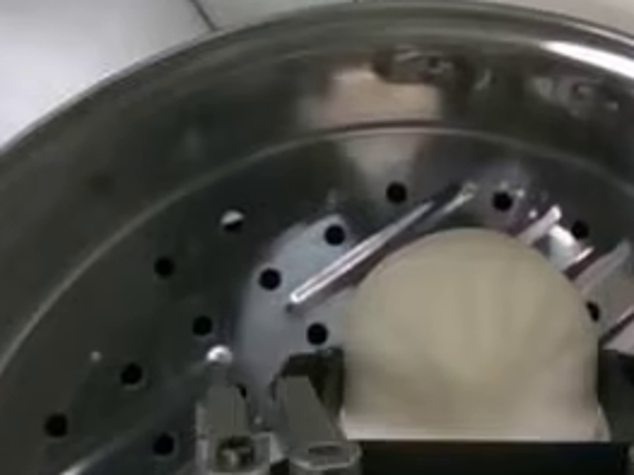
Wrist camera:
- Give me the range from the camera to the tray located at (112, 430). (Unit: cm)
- 24.8 cm
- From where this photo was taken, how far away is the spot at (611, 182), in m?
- 0.244 m
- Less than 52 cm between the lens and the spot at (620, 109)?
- Yes
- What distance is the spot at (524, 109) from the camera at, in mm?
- 234 mm
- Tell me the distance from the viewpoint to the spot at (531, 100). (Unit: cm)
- 22.9 cm
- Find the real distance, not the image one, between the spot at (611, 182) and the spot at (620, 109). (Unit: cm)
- 3.4 cm
